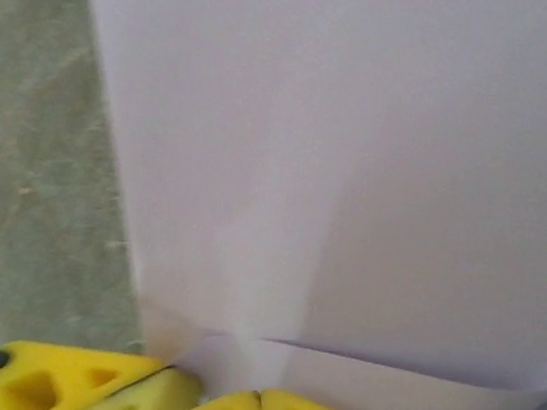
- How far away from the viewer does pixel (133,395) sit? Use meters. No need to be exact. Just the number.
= 0.11
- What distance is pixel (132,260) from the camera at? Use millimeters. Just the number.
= 136
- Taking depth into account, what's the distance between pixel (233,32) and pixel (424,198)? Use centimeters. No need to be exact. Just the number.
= 5
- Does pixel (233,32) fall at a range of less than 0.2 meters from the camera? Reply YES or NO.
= YES
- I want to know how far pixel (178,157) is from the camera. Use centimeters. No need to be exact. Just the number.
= 12
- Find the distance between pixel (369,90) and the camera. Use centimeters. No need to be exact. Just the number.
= 8
